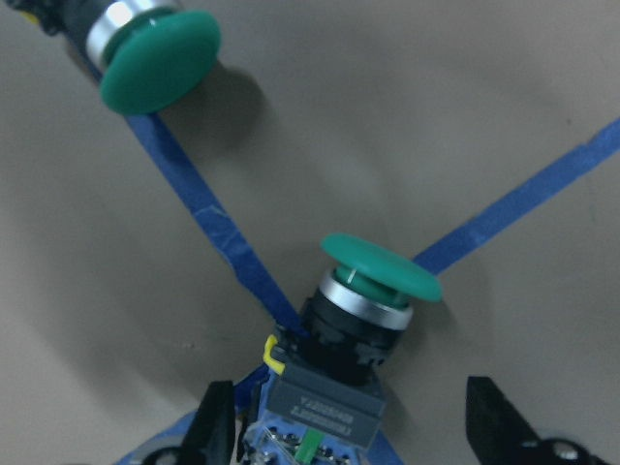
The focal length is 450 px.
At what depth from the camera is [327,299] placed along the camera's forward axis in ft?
0.416

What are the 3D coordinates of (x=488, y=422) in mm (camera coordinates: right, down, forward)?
(54, 58, 138)

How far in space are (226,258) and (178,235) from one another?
0.017 meters

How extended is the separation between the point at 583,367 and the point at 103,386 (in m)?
0.170

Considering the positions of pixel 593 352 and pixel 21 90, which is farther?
pixel 593 352

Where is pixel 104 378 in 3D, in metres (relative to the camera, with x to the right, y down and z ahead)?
(-0.070, 0.048, 0.151)

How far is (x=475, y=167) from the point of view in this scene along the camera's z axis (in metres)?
0.154

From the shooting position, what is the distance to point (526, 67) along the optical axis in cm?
15.2

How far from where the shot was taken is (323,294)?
129 millimetres

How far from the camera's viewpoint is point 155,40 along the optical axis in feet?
0.357

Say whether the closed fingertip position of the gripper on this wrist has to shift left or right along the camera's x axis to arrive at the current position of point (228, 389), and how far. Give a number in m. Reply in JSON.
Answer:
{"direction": "left", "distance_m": 0.040}

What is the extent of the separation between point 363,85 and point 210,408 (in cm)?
11.3

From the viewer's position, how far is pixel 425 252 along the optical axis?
6.12 inches

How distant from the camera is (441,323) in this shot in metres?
0.158

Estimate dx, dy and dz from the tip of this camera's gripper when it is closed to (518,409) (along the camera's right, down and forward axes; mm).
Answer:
(63, 6, 3)

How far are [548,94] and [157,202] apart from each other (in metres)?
0.137

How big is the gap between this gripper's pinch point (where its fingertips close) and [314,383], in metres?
0.041

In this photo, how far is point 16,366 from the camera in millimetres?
148

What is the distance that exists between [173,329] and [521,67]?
0.147m

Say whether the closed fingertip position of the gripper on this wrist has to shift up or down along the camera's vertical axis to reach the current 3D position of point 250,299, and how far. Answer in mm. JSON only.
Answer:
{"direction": "up", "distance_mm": 35}

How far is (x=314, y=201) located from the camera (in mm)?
151

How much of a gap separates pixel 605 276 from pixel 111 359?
17.5cm

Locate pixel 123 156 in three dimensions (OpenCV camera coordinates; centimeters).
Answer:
(-6.1, -2.5, 14.5)
